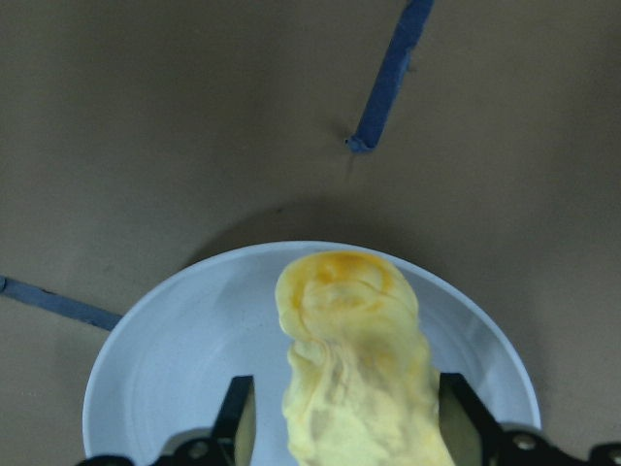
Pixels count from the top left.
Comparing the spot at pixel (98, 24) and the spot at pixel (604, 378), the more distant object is the spot at pixel (604, 378).
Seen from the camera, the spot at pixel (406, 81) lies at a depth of 7.1 in.
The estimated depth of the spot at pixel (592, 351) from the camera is 8.1 in.
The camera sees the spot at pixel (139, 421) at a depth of 8.4 in.
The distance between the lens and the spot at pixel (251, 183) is 7.6 in.
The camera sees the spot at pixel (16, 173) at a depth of 7.7 in.
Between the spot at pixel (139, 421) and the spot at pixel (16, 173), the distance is 5.0 in.
